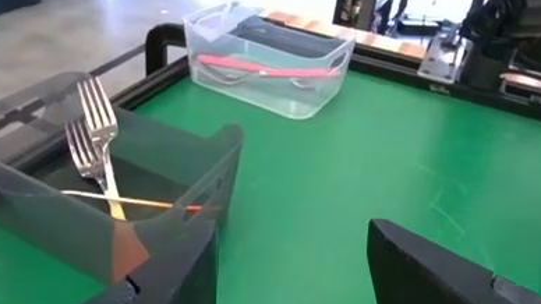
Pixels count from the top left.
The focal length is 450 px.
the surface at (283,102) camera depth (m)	0.548
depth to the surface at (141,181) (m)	0.415
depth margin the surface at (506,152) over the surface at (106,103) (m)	0.113
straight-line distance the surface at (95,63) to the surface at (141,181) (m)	2.215
